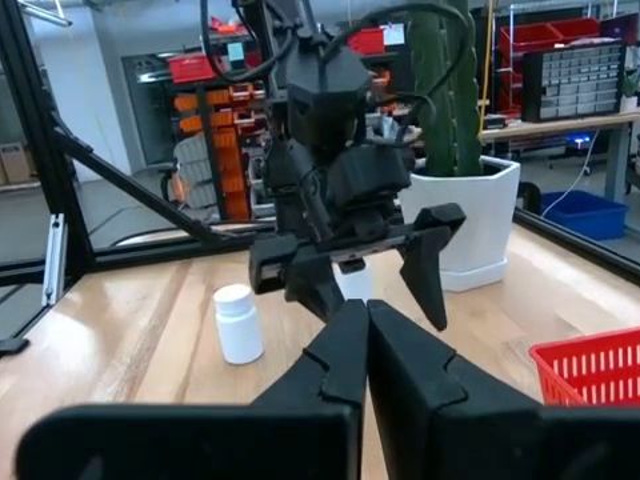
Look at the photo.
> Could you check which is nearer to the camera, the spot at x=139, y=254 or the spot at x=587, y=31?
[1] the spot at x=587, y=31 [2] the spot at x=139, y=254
[2]
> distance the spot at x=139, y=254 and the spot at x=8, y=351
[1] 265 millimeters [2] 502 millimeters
[1]
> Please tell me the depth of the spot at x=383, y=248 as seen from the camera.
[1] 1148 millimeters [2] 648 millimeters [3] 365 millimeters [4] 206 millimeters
[3]
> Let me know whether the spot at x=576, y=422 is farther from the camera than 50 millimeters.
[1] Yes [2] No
[2]
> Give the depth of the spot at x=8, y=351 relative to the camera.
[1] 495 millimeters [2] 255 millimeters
[1]
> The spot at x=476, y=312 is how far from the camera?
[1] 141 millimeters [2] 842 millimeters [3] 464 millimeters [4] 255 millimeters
[3]
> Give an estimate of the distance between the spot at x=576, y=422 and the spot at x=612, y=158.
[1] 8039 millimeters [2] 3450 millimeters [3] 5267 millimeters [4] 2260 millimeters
[2]
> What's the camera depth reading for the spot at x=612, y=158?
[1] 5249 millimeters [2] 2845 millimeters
[2]
